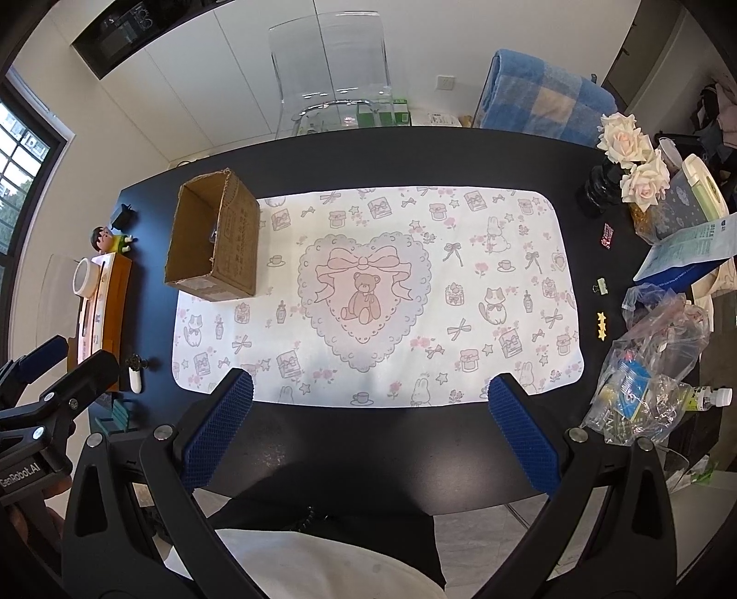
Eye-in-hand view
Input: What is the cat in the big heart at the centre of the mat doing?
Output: The animal in the big heart is a teddy bear, not a cat, and it is sitting.
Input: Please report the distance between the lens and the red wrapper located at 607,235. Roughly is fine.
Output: 0.45 m.
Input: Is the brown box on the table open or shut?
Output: The brown box is open.
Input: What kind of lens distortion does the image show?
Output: Wide-angle fisheye distortion
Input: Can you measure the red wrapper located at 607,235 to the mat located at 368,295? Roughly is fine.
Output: 0.54 m.
